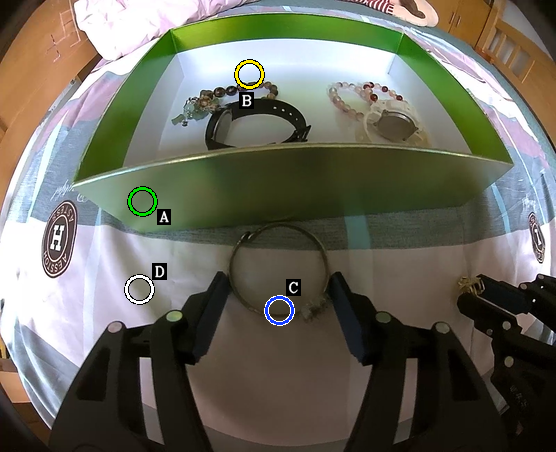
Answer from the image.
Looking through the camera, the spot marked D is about 11.9 cm away.
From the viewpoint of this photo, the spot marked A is 9.1 cm away.
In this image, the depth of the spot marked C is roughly 11.8 cm.
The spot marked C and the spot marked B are 23.5 cm apart.
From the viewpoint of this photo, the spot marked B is 19.9 cm away.
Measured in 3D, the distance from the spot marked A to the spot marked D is 6.9 cm.
